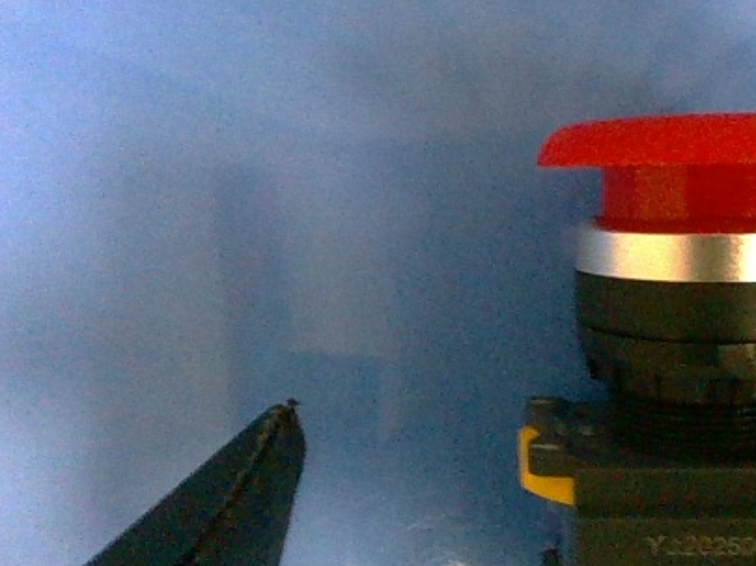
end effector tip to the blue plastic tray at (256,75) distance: 6.8 centimeters
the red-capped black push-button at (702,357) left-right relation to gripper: right
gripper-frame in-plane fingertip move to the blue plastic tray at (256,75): left by 4.4 centimeters, up by 3.5 centimeters
